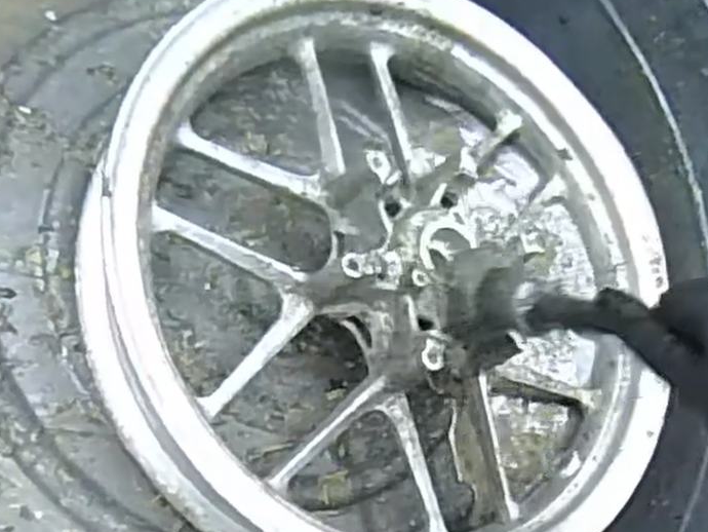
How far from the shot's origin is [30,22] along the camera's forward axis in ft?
1.721

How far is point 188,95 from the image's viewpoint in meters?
0.483

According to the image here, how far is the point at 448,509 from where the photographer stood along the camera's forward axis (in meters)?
0.541

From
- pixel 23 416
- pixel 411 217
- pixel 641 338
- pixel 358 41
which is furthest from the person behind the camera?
pixel 358 41

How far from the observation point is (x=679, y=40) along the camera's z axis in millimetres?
596

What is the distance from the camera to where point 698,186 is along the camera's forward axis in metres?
0.603

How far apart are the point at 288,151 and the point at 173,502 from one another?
0.844ft

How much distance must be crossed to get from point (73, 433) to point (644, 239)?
0.408m

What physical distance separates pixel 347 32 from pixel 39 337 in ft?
0.896

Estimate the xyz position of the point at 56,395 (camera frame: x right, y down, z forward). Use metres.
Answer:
(-0.164, 0.073, 0.457)

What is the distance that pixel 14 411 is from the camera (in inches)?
17.40

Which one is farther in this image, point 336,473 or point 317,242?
point 317,242

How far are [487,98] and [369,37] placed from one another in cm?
9.5

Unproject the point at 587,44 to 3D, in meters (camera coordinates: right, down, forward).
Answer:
(0.173, -0.160, 0.629)

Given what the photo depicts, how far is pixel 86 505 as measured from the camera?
44.4cm

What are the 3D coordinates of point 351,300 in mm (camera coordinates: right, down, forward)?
(-1, 22, 495)

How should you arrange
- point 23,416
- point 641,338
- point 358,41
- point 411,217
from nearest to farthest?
point 641,338 < point 23,416 < point 411,217 < point 358,41

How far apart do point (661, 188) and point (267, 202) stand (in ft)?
0.962

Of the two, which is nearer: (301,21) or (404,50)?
(301,21)

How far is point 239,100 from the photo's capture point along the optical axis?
58.5cm

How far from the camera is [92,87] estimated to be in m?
0.530

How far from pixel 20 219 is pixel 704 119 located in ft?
1.506

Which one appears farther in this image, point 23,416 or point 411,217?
point 411,217
